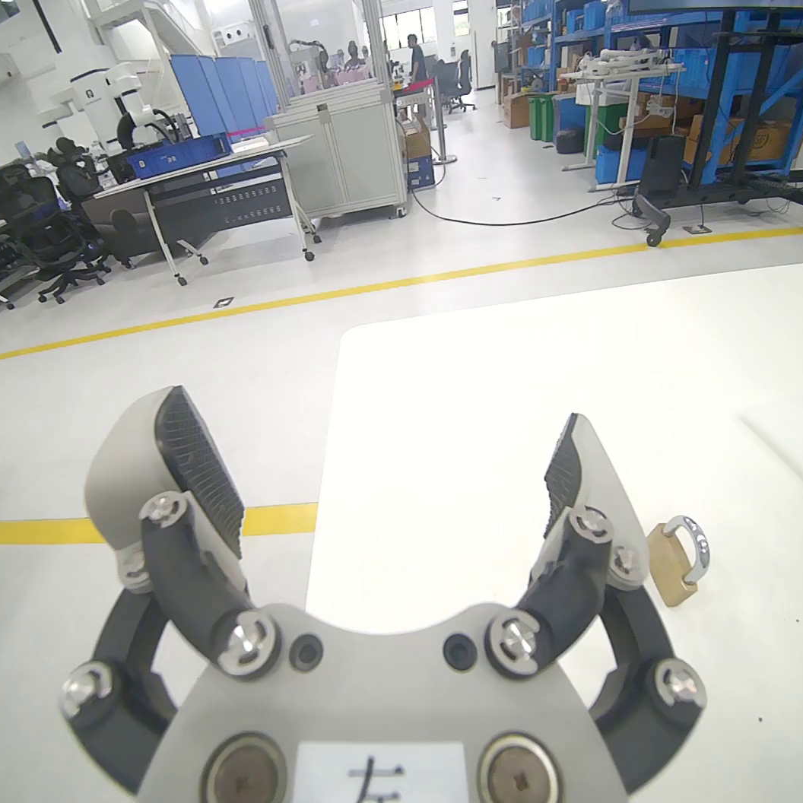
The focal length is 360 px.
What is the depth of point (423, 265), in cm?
230.1
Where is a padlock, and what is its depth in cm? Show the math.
Pixel: (673, 566)
Edges: (664, 523), (694, 592)
Apparent span = √((694 − 664)² + (592 − 523)²) = 75 px
True span ≈ 4.3 cm
Distance = focal length × true span / apparent span = 360 × 4.3 / 75 = 20.6 cm
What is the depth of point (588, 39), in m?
3.88
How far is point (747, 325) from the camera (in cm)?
39.3
